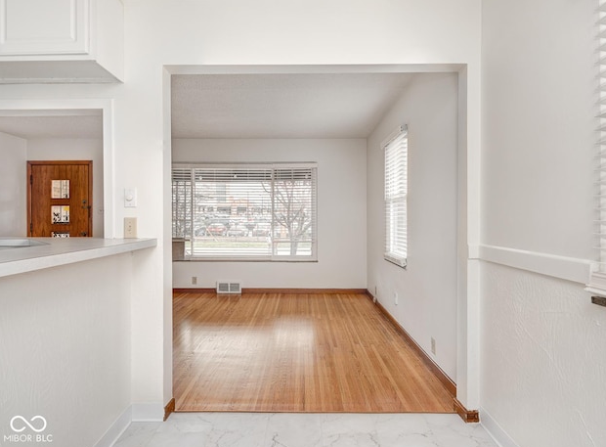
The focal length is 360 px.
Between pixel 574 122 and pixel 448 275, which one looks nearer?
pixel 574 122

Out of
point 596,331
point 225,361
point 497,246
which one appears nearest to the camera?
point 596,331

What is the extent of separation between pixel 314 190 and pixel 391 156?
6.16 feet

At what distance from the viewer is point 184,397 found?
238 cm

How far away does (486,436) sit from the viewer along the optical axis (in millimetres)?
1948

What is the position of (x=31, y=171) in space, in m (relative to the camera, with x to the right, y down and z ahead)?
(-4.36, -0.83, 5.75)

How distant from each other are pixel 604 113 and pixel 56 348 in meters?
2.21

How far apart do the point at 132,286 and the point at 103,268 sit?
328 millimetres

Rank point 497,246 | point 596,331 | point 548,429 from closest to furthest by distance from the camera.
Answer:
point 596,331 < point 548,429 < point 497,246

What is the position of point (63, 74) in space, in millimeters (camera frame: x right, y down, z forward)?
(-1340, -830, 1995)

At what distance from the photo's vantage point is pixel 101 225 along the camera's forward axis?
583 cm

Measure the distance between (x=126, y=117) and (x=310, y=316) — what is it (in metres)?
3.23

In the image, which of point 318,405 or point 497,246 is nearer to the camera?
point 497,246

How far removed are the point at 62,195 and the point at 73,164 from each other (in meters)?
0.52

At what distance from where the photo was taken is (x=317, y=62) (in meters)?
2.05

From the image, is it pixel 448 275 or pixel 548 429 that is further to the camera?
pixel 448 275

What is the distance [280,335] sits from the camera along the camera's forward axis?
12.2ft

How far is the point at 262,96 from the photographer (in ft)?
12.3

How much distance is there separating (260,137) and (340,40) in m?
3.78

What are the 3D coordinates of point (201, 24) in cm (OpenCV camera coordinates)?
(-59, -115, 207)

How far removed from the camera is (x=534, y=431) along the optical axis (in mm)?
1587

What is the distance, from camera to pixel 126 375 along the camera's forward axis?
80.5 inches

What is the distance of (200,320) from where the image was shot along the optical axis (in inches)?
169
